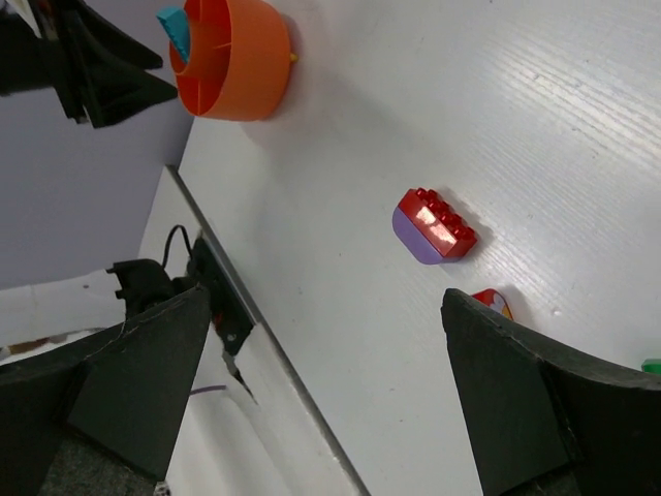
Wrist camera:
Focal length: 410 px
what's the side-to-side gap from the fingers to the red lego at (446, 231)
Right by 0.088 meters

